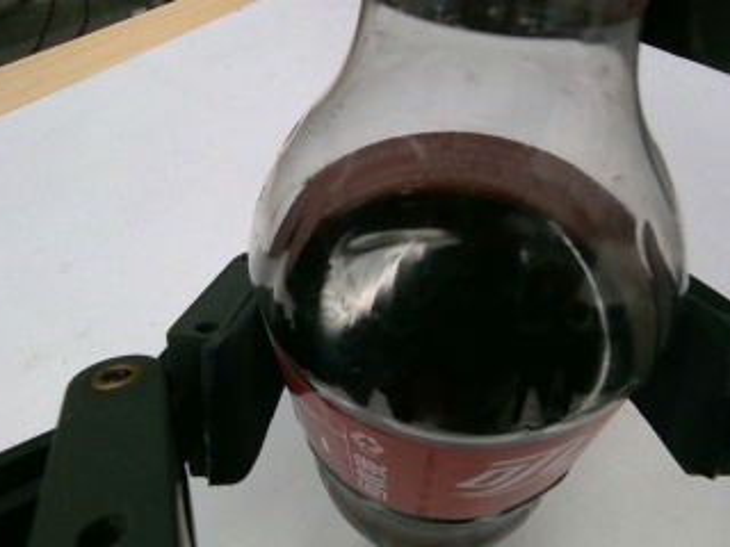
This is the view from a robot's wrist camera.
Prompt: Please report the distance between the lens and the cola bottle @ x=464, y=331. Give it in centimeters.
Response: 6.0 centimeters

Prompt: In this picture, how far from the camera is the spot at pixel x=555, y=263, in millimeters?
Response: 59 millimeters

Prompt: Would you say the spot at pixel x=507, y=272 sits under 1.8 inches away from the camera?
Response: nope

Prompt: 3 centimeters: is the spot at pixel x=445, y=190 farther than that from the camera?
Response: yep

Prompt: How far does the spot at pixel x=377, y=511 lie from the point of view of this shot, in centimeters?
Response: 9.1 centimeters

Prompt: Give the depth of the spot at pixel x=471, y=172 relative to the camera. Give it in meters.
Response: 0.060 meters

